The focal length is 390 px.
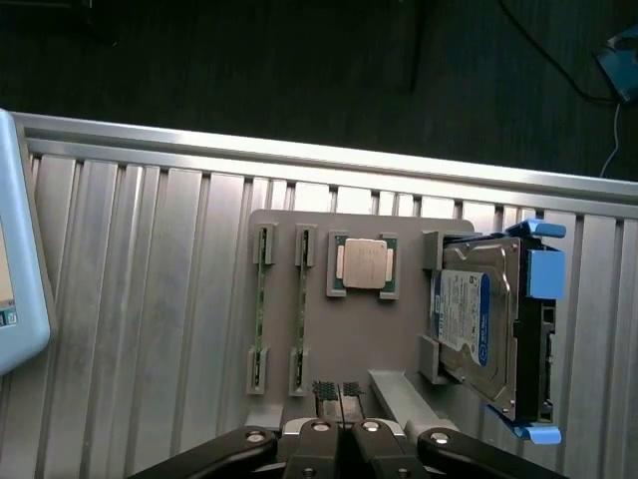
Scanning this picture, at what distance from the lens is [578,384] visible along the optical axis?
371 mm

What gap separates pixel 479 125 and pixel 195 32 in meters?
0.950

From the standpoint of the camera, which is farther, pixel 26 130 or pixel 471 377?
pixel 26 130

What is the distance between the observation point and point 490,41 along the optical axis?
4.196ft

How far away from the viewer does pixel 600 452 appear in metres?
0.369

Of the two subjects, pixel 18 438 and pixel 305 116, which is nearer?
pixel 18 438

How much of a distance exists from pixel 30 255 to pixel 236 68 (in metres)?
1.064

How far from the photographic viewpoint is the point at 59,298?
35.7 cm

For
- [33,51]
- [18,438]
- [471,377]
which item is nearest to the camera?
[471,377]

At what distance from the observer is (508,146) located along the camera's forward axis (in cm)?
125.3

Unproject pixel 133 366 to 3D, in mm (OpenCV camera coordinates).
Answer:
(-169, 112, 356)

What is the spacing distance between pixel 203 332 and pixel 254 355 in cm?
5.9

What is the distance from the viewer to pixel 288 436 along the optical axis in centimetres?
10.5

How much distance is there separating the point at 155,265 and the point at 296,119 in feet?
3.137

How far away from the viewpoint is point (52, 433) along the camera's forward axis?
0.351m

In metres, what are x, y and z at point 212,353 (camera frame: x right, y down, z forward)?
(-0.096, 0.100, 0.358)

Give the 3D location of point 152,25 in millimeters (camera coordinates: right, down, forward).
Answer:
(-523, -688, 1223)

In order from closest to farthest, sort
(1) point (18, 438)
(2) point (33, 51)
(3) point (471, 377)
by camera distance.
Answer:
(3) point (471, 377), (1) point (18, 438), (2) point (33, 51)

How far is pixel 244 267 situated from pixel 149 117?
3.393 ft

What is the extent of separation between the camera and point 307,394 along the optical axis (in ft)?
1.097

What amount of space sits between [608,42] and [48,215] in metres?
1.685

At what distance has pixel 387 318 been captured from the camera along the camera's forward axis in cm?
35.8

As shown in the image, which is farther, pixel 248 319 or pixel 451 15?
pixel 451 15
